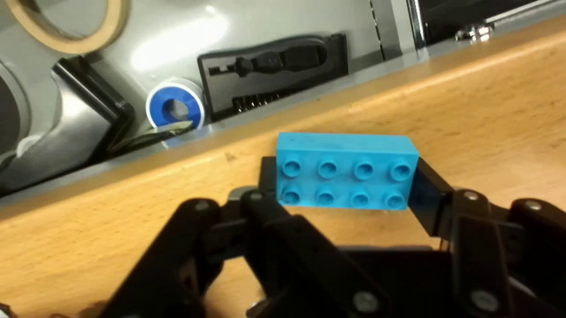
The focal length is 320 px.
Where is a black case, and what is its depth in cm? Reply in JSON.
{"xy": [274, 81], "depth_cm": 28.0}
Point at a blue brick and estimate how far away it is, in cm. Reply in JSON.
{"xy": [346, 176], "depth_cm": 15.3}
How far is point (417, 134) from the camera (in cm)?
16.8
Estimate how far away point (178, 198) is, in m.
0.186
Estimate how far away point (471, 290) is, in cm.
7.0
